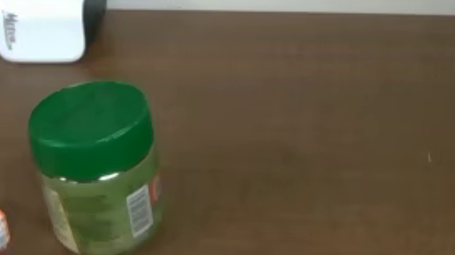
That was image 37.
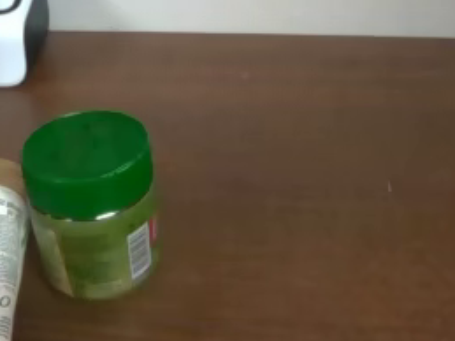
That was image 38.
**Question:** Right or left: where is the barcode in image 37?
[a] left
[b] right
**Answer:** [a] left

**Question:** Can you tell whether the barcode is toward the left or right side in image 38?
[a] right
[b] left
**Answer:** [b] left

